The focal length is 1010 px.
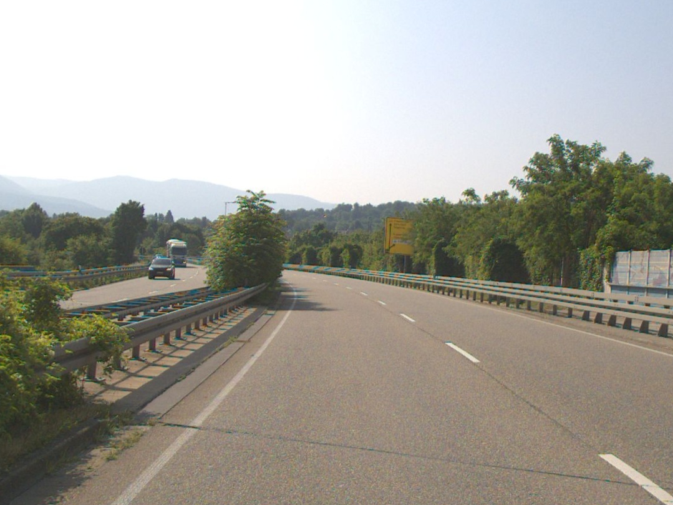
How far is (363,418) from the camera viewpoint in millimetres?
10093

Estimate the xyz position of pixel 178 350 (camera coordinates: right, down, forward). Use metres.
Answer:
(-2.58, 1.53, 16.63)

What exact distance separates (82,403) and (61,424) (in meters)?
1.99

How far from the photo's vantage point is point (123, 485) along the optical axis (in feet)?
23.3

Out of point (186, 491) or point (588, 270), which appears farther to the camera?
point (588, 270)

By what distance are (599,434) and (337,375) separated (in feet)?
17.9

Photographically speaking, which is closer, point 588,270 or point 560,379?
point 560,379

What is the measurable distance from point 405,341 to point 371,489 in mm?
13174

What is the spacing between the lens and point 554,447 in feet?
28.0

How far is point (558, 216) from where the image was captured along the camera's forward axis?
43.1m

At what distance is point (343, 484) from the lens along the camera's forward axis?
23.4ft

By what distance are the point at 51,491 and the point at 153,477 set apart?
0.74 m

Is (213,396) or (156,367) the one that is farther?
(156,367)

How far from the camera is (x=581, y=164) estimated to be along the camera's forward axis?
45.4 m

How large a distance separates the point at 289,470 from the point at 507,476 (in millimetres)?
1645

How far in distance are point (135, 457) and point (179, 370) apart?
19.4 feet

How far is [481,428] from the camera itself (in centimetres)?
959

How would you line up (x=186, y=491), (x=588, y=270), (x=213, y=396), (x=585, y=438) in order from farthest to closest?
(x=588, y=270) → (x=213, y=396) → (x=585, y=438) → (x=186, y=491)

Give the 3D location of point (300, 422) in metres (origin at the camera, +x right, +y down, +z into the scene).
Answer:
(-0.34, 1.58, 9.78)

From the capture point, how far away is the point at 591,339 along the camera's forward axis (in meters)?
20.8

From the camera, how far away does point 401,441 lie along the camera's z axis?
889cm

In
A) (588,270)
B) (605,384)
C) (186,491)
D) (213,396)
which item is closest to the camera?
(186,491)

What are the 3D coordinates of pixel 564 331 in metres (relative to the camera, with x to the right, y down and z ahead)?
(5.29, 1.75, 23.10)
